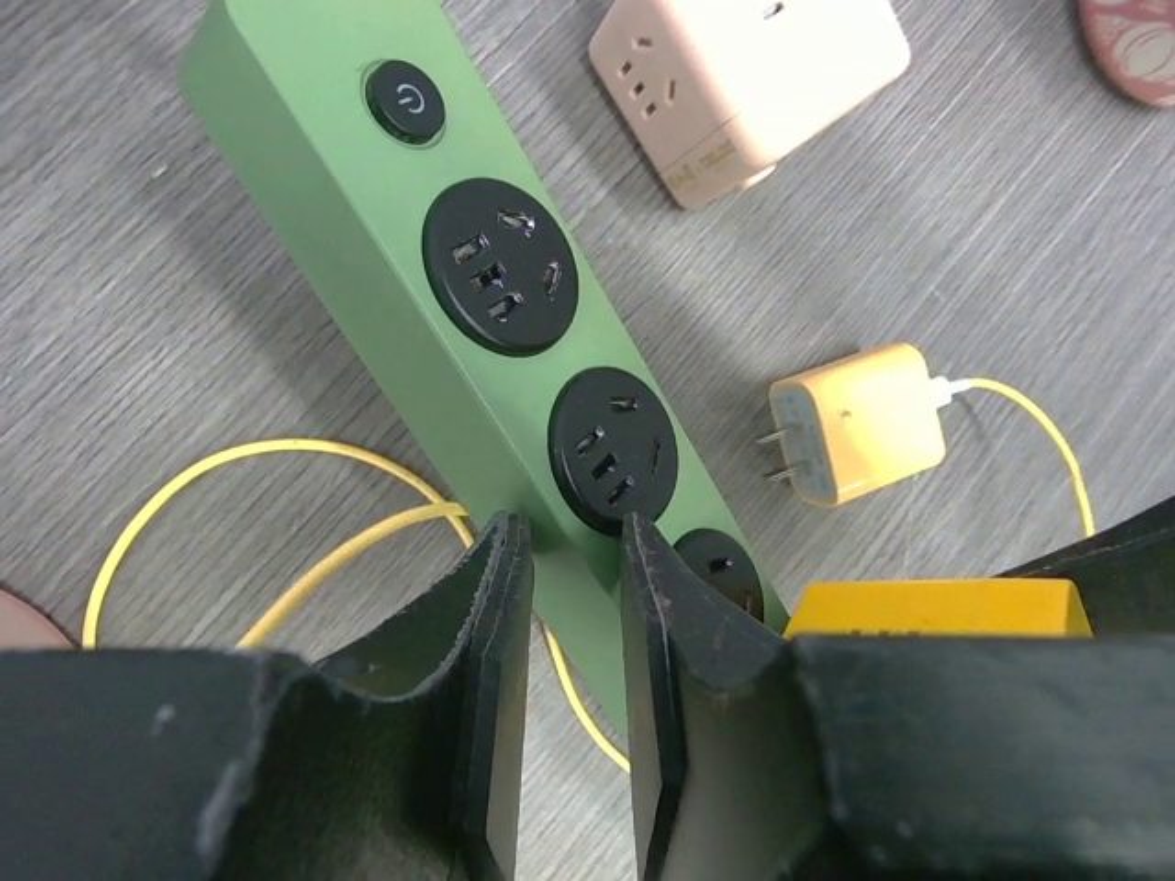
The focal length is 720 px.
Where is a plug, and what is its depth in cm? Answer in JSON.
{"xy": [858, 426], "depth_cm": 22.0}
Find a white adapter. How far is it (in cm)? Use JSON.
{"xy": [720, 83], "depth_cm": 17.2}
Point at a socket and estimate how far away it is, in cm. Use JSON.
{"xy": [610, 435], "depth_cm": 15.1}
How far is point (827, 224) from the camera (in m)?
0.244
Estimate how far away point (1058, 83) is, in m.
0.269
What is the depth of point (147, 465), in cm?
18.9
